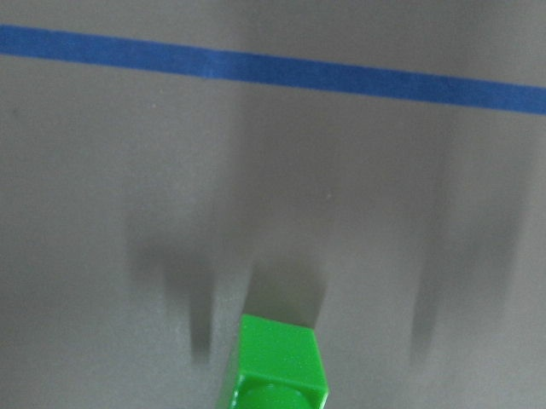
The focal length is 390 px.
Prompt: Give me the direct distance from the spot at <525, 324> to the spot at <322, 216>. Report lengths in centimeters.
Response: roughly 11 cm

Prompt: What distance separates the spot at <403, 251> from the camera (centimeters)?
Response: About 16 cm.

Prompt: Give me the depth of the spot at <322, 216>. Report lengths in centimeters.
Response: It's roughly 16 cm from the lens.

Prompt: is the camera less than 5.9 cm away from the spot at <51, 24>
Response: no

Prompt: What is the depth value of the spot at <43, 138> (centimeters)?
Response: Somewhere near 15 cm.

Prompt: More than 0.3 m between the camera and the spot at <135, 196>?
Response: no

